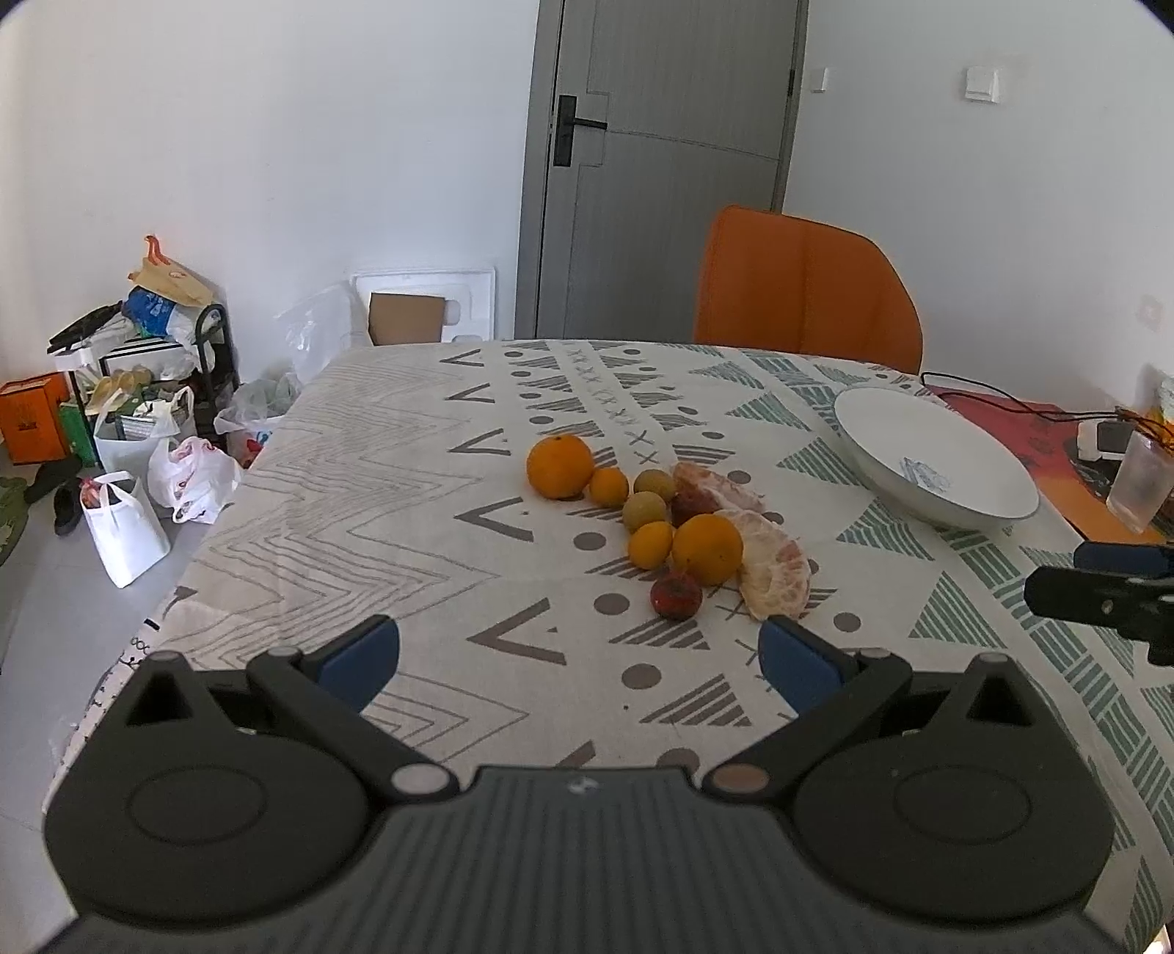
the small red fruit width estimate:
2.7 cm
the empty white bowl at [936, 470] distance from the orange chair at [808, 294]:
56.3 cm
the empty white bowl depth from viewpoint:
42.5 cm
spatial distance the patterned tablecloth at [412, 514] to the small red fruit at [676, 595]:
16.0 cm
